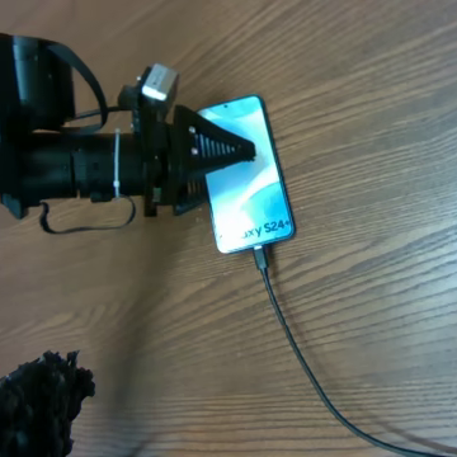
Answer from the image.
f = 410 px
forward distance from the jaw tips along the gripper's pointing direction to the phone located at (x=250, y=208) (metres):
0.306
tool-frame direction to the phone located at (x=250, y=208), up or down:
down
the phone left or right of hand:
left
